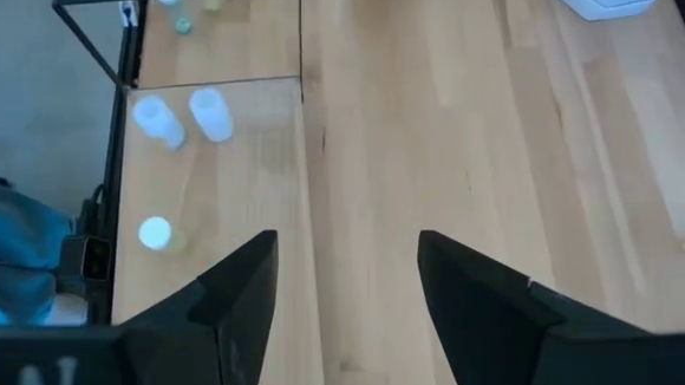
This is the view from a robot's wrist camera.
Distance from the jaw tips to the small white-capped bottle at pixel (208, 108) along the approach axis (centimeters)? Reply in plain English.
26.3 cm from the fingertips.

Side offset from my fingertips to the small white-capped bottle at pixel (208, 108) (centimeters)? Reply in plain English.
Approximately 10.2 cm left.

